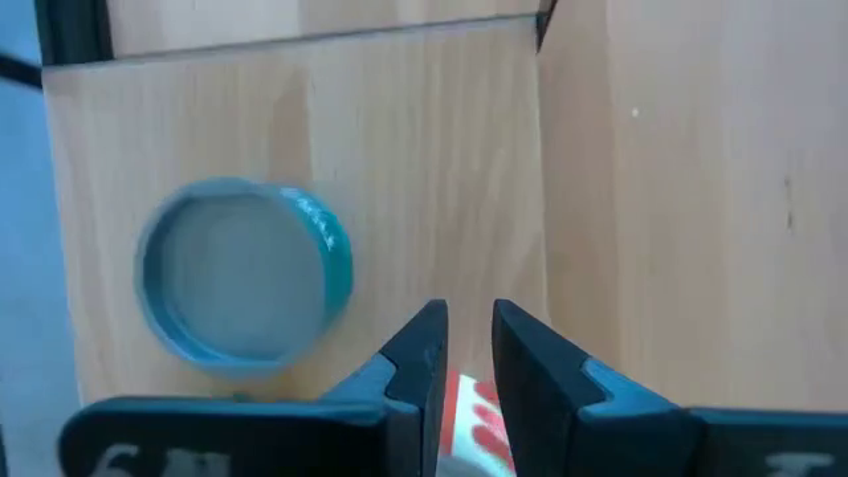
The teal-labelled can measures 81 millimetres across.
From the lens, the teal-labelled can is about 154 millimetres away.
